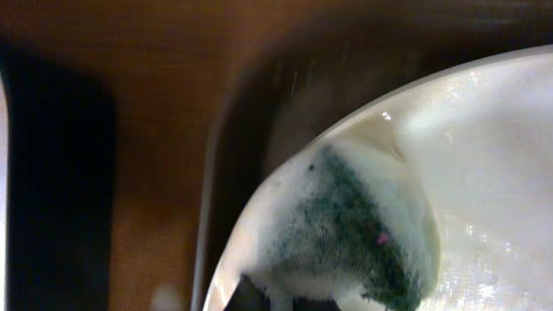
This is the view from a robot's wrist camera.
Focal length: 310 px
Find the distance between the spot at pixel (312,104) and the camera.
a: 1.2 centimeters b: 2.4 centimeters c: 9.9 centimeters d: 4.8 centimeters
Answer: c: 9.9 centimeters
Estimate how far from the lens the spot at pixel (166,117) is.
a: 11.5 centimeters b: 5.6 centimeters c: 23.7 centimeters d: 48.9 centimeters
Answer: a: 11.5 centimeters
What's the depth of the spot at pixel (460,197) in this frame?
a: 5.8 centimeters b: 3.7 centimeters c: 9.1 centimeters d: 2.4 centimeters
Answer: c: 9.1 centimeters
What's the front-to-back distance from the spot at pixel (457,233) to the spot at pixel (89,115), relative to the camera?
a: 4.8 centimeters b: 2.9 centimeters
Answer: b: 2.9 centimeters
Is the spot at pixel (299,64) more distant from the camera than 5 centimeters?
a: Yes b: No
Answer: a: Yes
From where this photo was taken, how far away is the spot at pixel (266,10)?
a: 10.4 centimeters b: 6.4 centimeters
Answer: a: 10.4 centimeters
